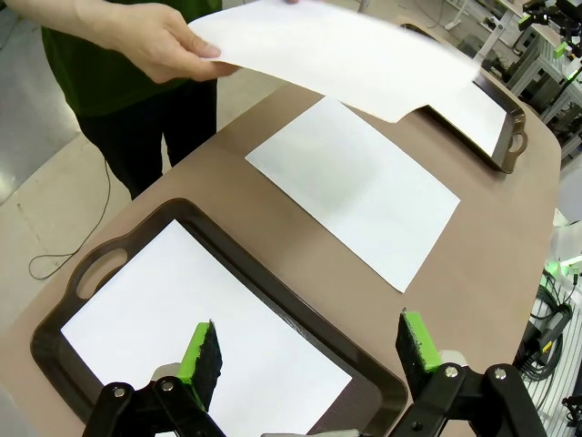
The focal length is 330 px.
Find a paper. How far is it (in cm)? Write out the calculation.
Location: (383, 205)
Edges: (288, 124), (431, 247)
Size in the image = √((431 − 288)² + (247 − 124)²) = 189 px
True size ≈ 29.4 cm
Depth = focal length × true size ÷ size in the image = 330 × 29.4 ÷ 189 = 51.3 cm
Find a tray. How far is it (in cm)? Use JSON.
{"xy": [368, 405], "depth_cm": 35.4}
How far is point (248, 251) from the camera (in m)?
0.41
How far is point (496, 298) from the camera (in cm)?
45.6
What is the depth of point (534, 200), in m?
0.57
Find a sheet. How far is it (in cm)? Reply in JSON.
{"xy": [471, 111], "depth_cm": 62.5}
